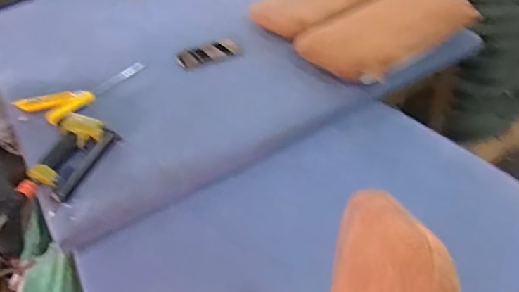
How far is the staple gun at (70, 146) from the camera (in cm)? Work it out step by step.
Opposite edges: (91, 117), (32, 191)
Actual size ≈ 18.1 cm
Size in pixels = √((91 - 32)² + (191 - 117)²) = 95 px
Focal length ≈ 490 px
Depth = focal length · actual size / size in pixels = 490 · 18.1 / 95 = 93.4 cm
